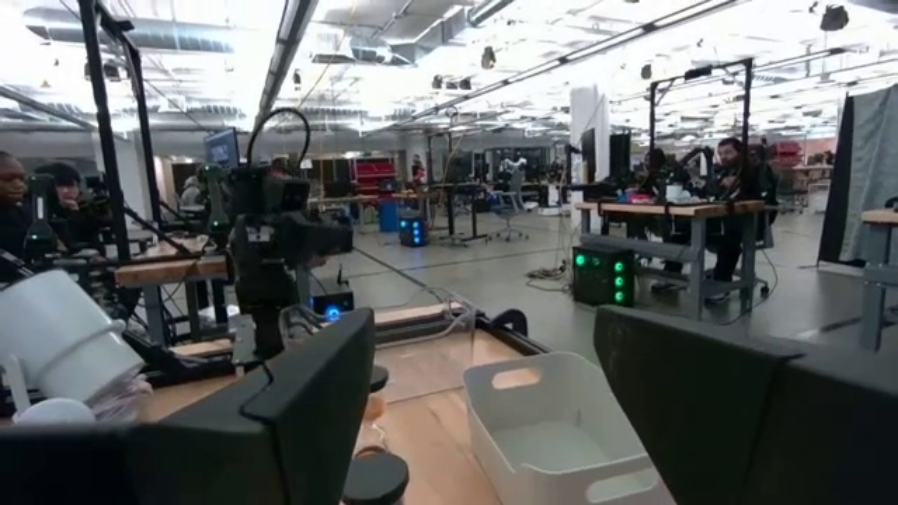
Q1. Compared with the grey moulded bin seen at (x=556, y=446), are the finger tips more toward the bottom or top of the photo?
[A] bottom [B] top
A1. B

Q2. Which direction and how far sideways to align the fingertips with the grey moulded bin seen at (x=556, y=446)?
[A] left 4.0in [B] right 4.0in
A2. B

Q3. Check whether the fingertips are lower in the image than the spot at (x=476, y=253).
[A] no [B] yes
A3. B

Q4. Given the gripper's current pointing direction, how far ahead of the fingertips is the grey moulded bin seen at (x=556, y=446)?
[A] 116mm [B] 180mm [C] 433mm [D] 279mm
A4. D

